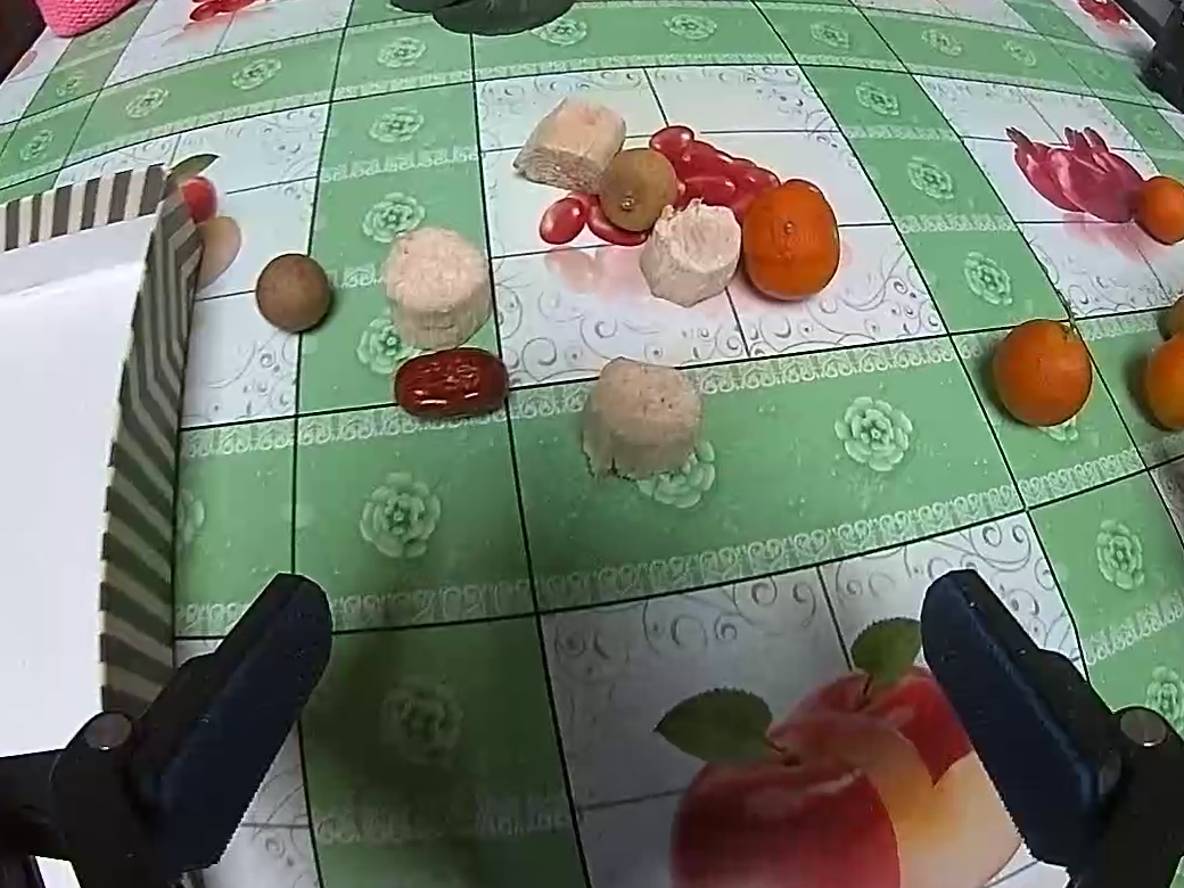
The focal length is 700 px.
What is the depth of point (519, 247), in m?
0.210
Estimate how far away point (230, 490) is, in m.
0.162
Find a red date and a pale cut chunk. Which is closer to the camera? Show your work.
Red date: at (460, 380), depth ≈ 16.5 cm
Pale cut chunk: at (574, 144), depth ≈ 20.3 cm
Comparison: 16.5 < 20.3
Answer: red date
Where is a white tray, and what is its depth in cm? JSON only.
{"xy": [48, 405], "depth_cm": 16.2}
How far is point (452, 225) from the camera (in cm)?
21.3
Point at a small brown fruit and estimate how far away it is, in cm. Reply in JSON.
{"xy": [295, 288], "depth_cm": 17.5}
